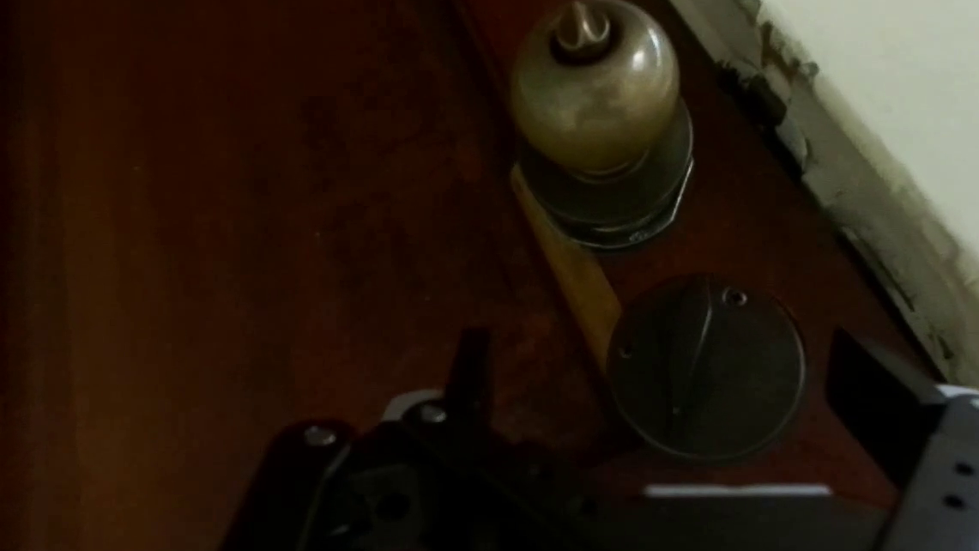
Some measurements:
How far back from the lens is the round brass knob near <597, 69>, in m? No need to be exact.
approx. 0.18 m
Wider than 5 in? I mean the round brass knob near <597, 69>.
no
